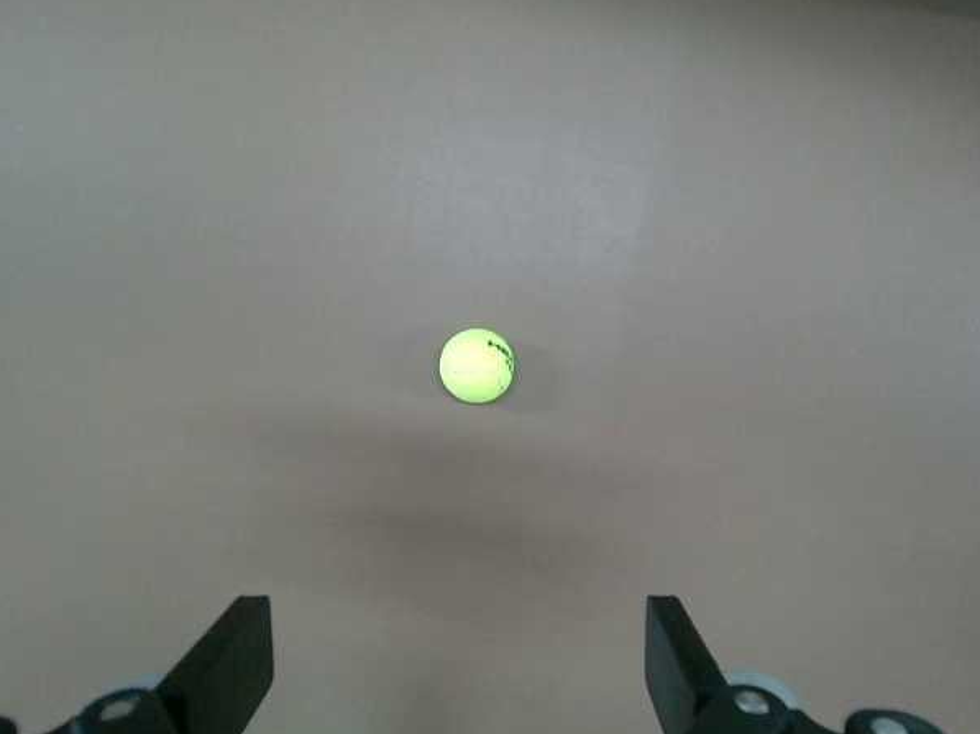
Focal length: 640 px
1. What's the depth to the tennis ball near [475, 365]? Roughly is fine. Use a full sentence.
In camera coordinates, the tennis ball near [475, 365] has a depth of 544 mm.
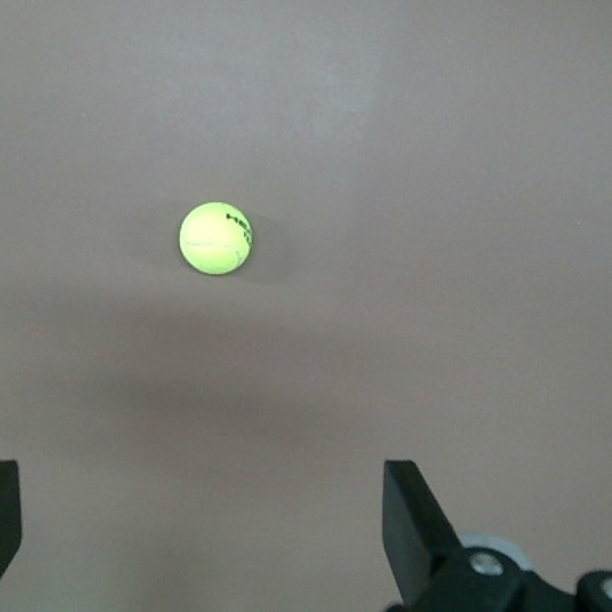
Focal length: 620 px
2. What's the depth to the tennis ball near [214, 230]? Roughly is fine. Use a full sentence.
In camera coordinates, the tennis ball near [214, 230] has a depth of 545 mm.
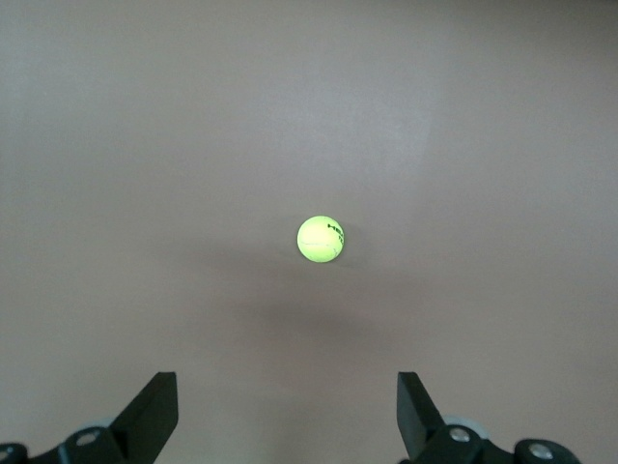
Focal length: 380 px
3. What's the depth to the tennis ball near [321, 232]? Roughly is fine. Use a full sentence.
In camera coordinates, the tennis ball near [321, 232] has a depth of 510 mm.
